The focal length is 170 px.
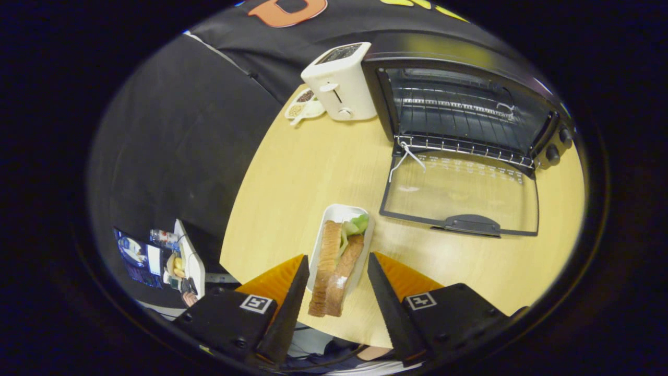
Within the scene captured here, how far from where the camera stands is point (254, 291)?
0.241 feet

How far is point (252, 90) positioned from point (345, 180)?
718mm

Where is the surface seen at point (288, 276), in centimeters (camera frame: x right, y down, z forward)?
(-3.6, 6.9, 10.0)

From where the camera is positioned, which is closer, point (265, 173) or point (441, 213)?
point (441, 213)

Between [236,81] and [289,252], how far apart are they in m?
0.815

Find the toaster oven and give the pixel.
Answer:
(459, 104)

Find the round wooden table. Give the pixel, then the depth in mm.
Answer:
(292, 172), 372 mm

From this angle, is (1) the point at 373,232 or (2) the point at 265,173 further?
(2) the point at 265,173

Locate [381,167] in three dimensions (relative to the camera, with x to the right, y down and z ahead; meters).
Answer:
(0.076, -0.046, 0.290)

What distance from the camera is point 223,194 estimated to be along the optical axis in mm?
612

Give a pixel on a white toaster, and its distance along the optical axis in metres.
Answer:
[339,81], 0.224 metres

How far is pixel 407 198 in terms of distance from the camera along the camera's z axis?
251 millimetres

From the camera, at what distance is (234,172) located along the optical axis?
0.638 meters

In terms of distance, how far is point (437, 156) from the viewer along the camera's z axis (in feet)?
0.813

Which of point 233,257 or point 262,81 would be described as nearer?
point 233,257

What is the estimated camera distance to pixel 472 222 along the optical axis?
0.178 meters

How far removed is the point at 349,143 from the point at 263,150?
0.898 ft

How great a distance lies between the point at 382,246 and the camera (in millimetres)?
242

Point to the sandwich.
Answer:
[334,266]

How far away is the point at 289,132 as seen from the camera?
0.440 meters

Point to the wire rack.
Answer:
(459, 143)

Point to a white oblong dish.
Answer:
[334, 214]

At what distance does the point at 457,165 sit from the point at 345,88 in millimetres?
243
